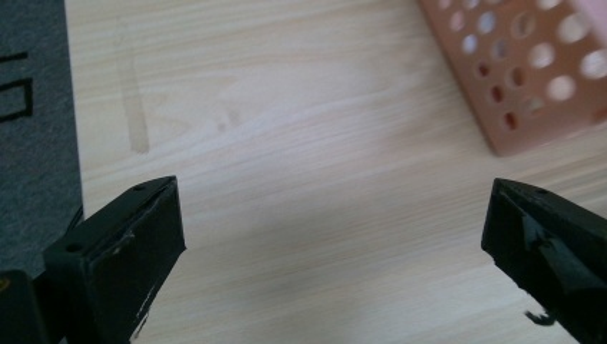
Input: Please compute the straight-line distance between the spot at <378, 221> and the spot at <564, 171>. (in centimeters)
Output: It's about 10.7 centimeters.
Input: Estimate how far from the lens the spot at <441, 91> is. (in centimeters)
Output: Somewhere near 17.9 centimeters.
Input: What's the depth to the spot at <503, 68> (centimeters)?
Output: Around 14.2 centimeters.
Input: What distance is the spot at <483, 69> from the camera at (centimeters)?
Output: That's 15.6 centimeters.
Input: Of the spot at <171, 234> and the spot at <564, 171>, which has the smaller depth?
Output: It's the spot at <171, 234>.
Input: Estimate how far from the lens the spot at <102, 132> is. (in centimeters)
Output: 16.8 centimeters or so.
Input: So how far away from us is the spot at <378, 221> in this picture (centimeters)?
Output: 15.9 centimeters from the camera.
